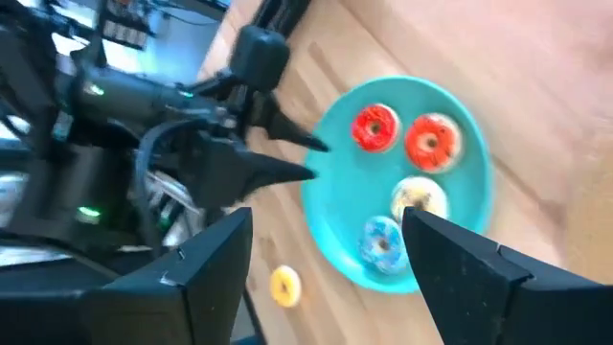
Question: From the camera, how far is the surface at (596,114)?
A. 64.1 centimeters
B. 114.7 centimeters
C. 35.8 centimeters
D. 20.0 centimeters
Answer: D.

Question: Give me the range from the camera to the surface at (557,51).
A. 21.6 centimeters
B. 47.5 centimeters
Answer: A.

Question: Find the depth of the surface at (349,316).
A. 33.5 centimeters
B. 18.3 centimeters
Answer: A.

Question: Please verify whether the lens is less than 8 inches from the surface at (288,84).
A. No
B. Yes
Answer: A.

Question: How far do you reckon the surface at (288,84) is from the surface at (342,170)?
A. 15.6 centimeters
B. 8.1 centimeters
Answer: A.

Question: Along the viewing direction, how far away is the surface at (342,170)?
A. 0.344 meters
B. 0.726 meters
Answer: A.

